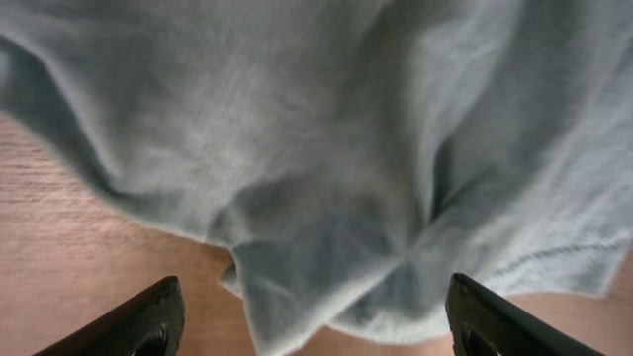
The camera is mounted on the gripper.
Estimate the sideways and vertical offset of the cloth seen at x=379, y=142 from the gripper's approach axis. Right: 2.0 centimetres, then up: 3.9 centimetres
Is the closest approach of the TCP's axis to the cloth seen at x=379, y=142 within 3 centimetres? No
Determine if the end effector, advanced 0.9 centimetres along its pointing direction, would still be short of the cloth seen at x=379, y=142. Yes
